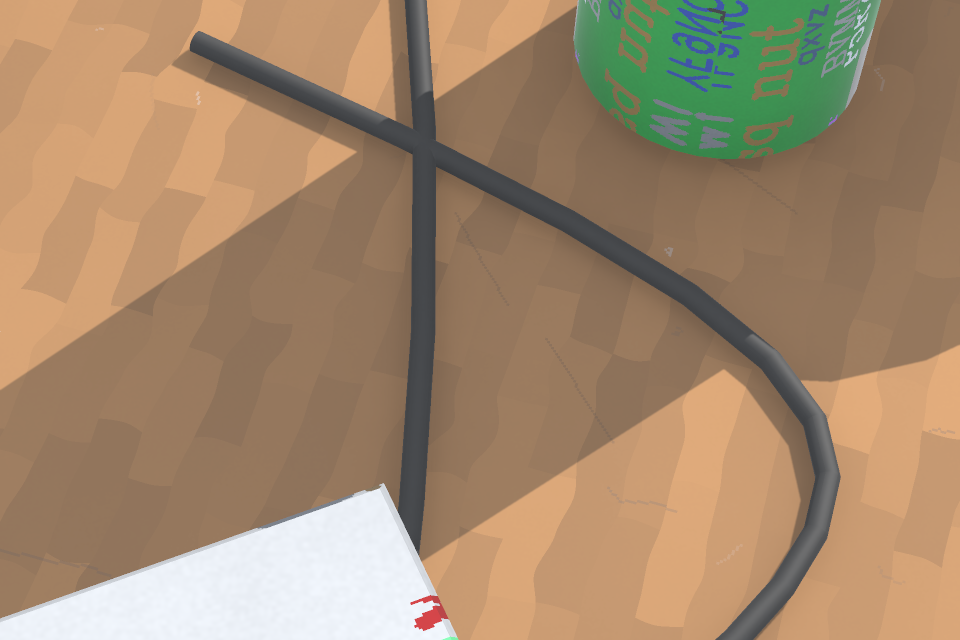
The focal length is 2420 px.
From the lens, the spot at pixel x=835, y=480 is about 477 mm away.
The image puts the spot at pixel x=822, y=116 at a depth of 519 mm.
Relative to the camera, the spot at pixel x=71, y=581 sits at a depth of 462 mm.
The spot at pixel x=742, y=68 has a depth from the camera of 495 mm.
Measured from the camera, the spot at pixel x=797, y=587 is 466 mm away.
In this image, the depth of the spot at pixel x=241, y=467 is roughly 478 mm.
